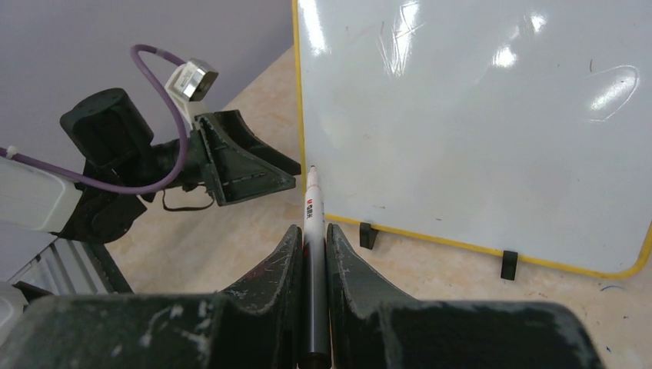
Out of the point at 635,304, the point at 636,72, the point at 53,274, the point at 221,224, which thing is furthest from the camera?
the point at 53,274

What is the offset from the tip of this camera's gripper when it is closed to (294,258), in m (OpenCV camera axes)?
(-0.006, 0.002, -0.046)

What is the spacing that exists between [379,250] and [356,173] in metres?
0.103

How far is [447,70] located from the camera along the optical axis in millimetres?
308

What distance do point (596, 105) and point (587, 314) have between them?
0.196 meters

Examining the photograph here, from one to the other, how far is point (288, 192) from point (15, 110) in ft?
1.452

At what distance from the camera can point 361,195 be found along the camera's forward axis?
0.397 meters

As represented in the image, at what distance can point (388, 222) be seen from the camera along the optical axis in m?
0.392

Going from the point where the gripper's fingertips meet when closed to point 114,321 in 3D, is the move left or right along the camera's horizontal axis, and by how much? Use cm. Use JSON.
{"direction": "left", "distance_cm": 1.7}

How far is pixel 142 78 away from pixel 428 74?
0.543m

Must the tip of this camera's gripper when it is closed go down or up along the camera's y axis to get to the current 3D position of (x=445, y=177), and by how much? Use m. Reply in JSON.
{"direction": "up", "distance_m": 0.030}

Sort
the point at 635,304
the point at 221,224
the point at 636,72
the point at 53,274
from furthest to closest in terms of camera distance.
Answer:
the point at 53,274, the point at 221,224, the point at 635,304, the point at 636,72

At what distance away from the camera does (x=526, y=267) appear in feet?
1.155

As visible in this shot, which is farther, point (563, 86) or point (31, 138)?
point (31, 138)

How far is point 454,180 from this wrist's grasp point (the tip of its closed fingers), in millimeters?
235

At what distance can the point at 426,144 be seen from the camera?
13.40 inches

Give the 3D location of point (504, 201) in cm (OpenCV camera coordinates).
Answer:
(17.4, 1.5, 32.3)

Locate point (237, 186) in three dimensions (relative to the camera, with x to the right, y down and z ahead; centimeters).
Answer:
(-9.7, 0.0, 36.3)

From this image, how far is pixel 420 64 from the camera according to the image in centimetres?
31.8

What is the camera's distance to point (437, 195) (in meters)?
0.353

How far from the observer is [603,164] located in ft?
0.902

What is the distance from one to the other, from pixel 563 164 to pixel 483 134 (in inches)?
2.81

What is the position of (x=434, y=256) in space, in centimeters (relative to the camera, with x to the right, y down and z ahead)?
(12.7, 8.2, 39.0)

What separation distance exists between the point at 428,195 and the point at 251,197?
0.630ft

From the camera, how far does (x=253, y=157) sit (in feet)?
1.169

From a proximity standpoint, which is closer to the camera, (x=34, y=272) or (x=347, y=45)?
(x=347, y=45)
